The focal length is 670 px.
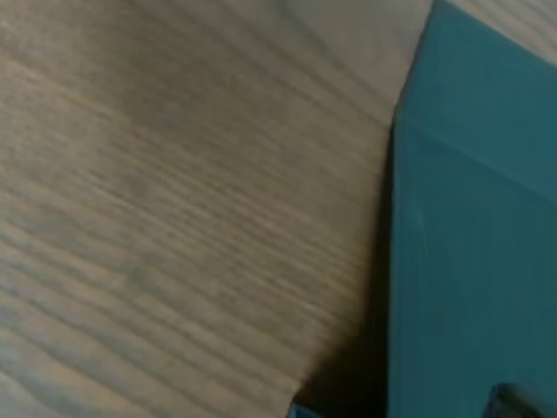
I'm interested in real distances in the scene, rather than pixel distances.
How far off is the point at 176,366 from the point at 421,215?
0.477 ft

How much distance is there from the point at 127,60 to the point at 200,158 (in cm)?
6.1

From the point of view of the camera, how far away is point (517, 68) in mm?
421

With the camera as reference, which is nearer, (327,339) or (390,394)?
(390,394)

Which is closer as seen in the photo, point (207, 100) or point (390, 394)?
point (390, 394)

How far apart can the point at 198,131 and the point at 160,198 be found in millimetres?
40

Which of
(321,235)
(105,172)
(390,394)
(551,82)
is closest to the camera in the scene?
(390,394)

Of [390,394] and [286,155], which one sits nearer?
[390,394]

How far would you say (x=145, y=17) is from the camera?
1.056ft

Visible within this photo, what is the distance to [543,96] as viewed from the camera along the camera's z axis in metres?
0.429

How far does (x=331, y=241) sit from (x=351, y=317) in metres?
0.042

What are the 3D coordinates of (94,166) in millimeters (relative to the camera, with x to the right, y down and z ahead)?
(-89, -21, 310)

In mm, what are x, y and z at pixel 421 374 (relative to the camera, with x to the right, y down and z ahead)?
(60, 71, 304)

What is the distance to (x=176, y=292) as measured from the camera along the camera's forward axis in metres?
0.327

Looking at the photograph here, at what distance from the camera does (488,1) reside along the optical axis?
0.414m

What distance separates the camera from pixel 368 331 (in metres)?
0.374

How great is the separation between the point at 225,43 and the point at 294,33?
0.041 metres

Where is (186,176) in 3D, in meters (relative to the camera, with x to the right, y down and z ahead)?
(-0.047, -0.016, 0.330)

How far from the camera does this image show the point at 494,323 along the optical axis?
347 mm

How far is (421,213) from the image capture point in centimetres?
35.5

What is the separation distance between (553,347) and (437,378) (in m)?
0.088

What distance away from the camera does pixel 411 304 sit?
0.321 metres

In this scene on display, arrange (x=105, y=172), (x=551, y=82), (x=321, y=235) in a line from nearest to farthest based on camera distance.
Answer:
(x=105, y=172), (x=321, y=235), (x=551, y=82)
